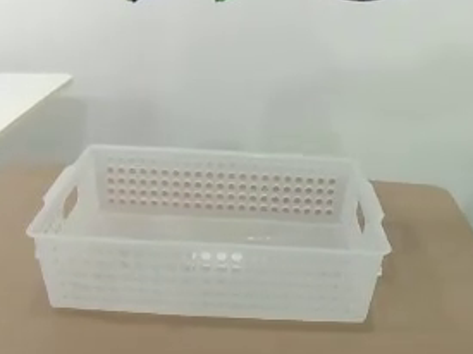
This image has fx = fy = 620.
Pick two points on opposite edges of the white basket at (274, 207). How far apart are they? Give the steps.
Actual size: about 28.5 cm
Edges: (32, 224), (387, 242)
Size in pixels = sqrt((387 - 32)^2 + (242 - 224)^2) = 355 px
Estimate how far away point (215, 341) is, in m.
0.476
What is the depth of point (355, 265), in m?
0.482
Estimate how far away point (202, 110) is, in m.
1.424
